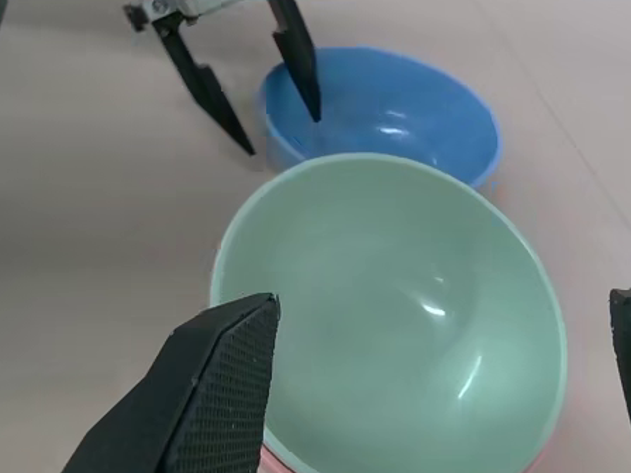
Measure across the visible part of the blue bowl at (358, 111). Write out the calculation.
Real size: about 13.5 cm
Edges: (263, 103), (494, 123)
Size in pixels = sqrt((494 - 263)^2 + (123 - 103)^2) = 232 px
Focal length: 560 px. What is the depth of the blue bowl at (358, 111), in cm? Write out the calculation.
Depth = focal length * real size / size in pixels = 560 * 13.5 / 232 = 32.6 cm
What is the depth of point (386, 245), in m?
0.251
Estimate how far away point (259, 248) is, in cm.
20.7
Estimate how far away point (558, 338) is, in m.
0.215
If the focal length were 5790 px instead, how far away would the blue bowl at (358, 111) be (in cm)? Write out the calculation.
Depth = focal length * real size / size in pixels = 5790 * 13.5 / 232 = 336.9 cm
